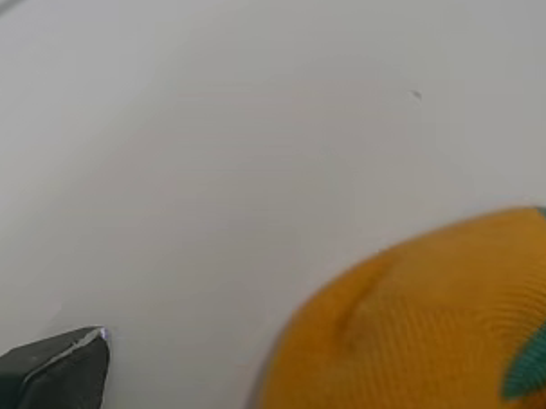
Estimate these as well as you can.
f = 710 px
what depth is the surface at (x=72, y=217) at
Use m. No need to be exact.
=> 0.12
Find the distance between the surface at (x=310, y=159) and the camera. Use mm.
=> 135
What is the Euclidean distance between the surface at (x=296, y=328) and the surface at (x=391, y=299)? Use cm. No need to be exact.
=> 2
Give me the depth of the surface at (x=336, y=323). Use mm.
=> 104
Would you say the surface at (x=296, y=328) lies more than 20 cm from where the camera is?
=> No.
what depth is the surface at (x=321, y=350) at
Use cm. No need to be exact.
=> 10
